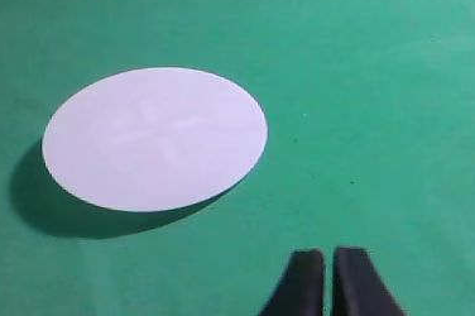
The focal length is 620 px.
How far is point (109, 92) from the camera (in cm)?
36.7
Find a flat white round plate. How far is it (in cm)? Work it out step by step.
Location: (157, 135)
Opposite edges: (42, 139), (265, 139)
Span in pixels = 265 - 42 = 223 px
Actual span ≈ 11.9 cm
Distance from the camera = focal length · actual span / span in pixels = 620 · 11.9 / 223 = 33.1 cm
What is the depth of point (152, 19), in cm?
45.8
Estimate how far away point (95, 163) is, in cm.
32.6
